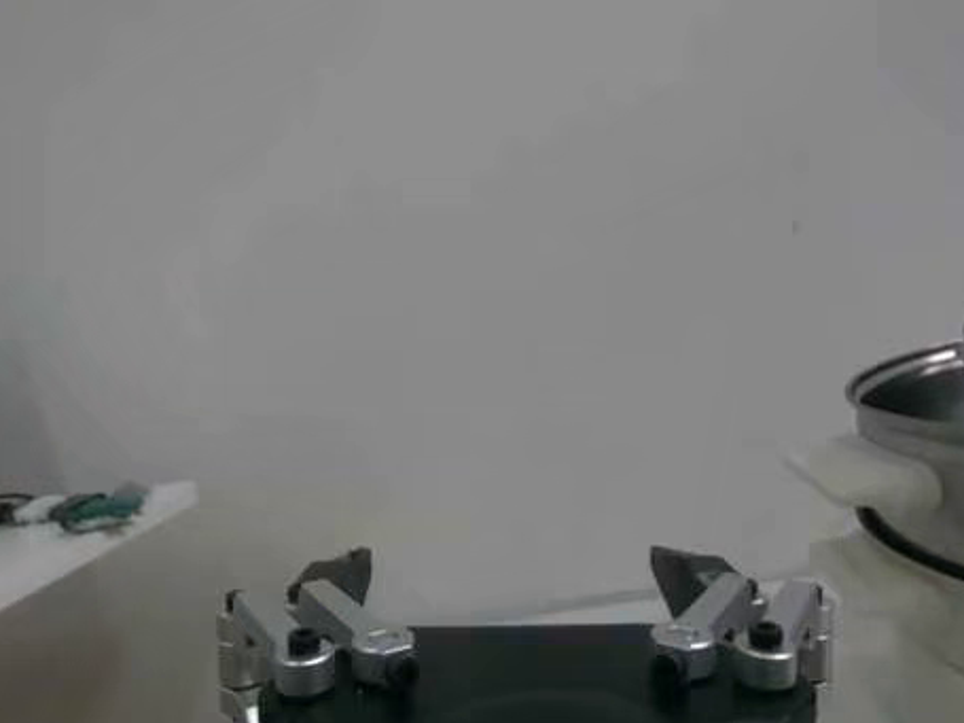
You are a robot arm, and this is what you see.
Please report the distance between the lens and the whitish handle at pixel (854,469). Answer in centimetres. I'd say 34.8 centimetres.
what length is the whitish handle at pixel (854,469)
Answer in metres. My estimate is 0.076 metres.
